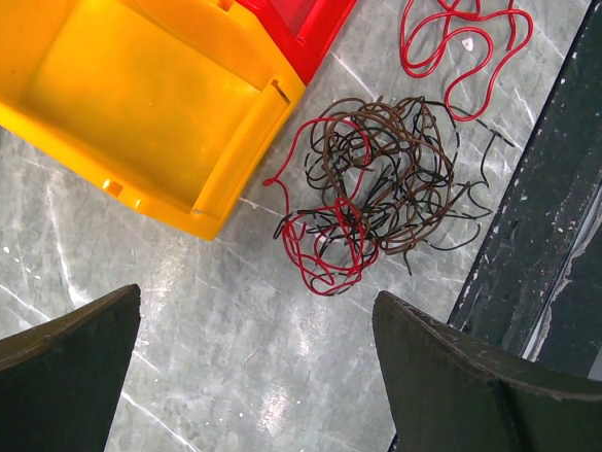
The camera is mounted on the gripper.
side offset from the jaws to the yellow bin at x=162, y=98:
7 centimeters left.
gripper approach offset of the yellow bin at x=162, y=98:
18 centimeters.
